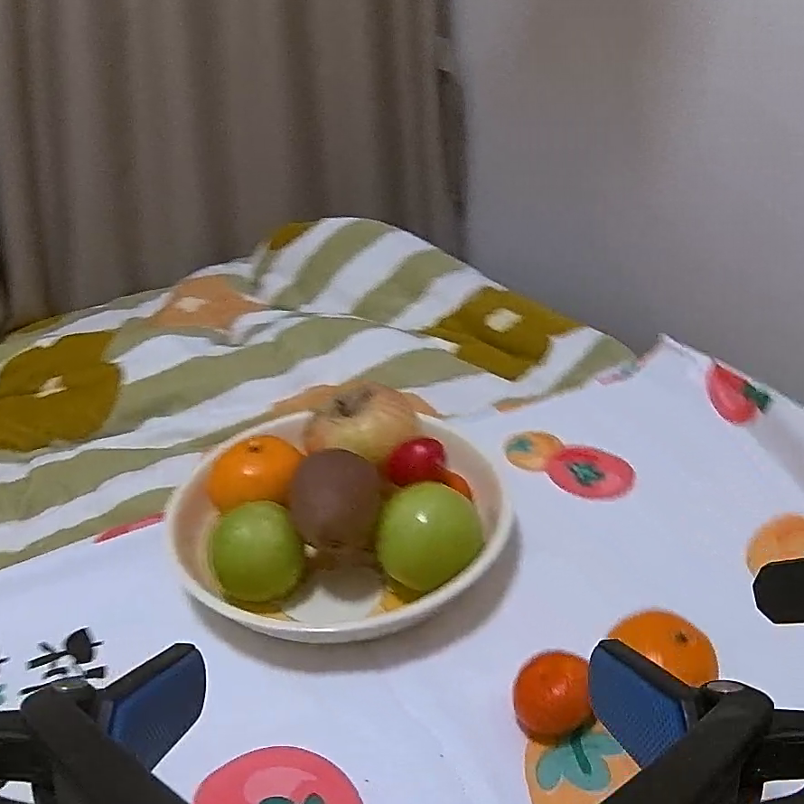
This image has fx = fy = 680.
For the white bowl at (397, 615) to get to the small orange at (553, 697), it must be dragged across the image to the right.
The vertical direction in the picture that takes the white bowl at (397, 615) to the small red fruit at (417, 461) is up.
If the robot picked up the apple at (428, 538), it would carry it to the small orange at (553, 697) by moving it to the right in the frame.
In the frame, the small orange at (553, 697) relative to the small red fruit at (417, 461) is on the right.
